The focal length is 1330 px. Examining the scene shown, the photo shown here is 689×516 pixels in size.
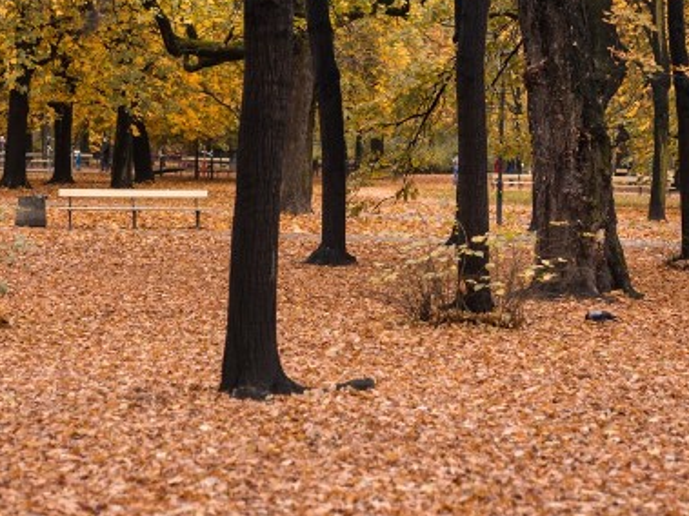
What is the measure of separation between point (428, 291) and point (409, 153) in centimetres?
480

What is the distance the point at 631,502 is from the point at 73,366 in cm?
501

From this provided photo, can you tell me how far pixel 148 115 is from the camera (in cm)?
3526

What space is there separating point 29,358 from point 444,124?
473 inches

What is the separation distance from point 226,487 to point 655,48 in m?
21.8

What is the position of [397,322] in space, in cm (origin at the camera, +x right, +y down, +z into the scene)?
(52, 63, 1309)

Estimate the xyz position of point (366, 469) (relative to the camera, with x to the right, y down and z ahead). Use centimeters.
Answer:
(12, 118, 744)

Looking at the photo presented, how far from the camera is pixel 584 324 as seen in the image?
13.5 metres

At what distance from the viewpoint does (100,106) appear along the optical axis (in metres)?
35.3

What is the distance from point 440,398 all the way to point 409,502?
2739 mm

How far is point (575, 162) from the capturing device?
49.1 ft

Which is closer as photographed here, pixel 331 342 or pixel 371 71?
pixel 331 342

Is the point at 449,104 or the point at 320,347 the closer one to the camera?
the point at 320,347

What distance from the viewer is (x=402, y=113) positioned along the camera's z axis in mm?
18199

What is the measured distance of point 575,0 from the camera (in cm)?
1430

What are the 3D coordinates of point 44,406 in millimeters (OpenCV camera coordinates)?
(-2004, 989, 8870)

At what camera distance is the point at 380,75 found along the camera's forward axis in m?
34.0

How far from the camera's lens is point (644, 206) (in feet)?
125

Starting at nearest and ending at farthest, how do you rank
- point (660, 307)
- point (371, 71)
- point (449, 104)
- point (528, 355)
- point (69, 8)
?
point (528, 355) → point (660, 307) → point (449, 104) → point (69, 8) → point (371, 71)

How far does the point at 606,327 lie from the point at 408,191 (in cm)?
455

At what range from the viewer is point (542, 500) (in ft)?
22.9

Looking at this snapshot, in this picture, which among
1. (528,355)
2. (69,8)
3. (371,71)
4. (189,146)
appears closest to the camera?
(528,355)

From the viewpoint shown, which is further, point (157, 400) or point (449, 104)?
point (449, 104)
